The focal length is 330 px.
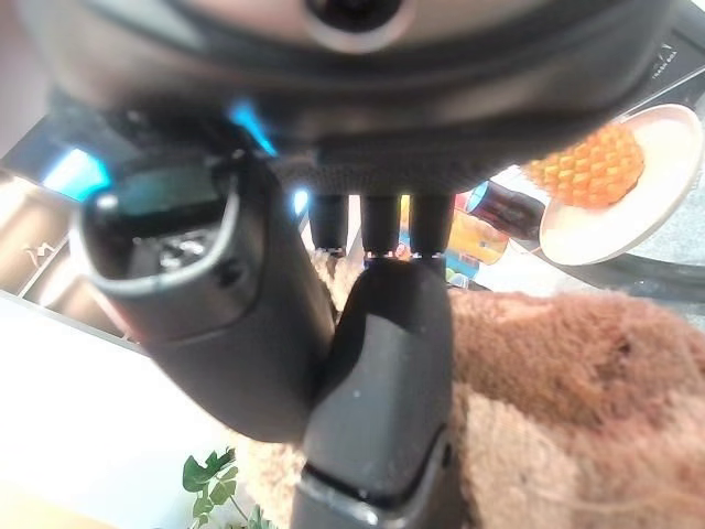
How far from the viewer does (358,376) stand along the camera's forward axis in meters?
0.059

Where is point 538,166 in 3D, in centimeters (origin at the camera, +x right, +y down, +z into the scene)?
(19.2, -11.1, 34.6)

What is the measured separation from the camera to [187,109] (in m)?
0.047

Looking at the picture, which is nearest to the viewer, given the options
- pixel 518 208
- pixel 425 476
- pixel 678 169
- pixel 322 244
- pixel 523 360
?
pixel 425 476

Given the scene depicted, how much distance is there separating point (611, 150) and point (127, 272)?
410mm

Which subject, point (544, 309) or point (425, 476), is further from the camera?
point (544, 309)

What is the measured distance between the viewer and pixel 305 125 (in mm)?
51

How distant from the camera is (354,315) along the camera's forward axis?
2.54 inches

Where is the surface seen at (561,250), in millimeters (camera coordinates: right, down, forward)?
(237, -26, 379)

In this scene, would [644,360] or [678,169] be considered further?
[678,169]

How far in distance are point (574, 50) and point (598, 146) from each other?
1.189 ft

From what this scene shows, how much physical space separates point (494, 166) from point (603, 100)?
0.019 meters

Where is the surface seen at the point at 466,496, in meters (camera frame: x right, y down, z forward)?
(0.024, 0.047, 0.070)

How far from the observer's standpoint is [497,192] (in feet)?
1.529

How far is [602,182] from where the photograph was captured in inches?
12.96

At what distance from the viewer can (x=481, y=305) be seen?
93 millimetres

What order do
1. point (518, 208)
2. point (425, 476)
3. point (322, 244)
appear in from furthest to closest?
1. point (518, 208)
2. point (322, 244)
3. point (425, 476)

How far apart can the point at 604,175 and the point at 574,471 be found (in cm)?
35.6

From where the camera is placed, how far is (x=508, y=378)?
0.078m

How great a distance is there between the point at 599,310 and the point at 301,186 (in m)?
0.078

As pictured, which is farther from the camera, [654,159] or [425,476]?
[654,159]

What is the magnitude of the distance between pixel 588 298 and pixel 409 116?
6.9 centimetres

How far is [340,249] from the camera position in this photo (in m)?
0.147
